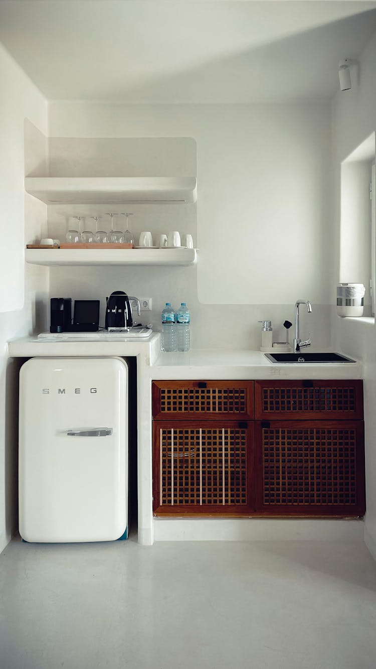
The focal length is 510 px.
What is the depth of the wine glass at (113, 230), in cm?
305.5
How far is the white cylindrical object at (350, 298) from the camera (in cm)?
277.7
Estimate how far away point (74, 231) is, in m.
3.03
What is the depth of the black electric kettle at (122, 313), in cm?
295.7
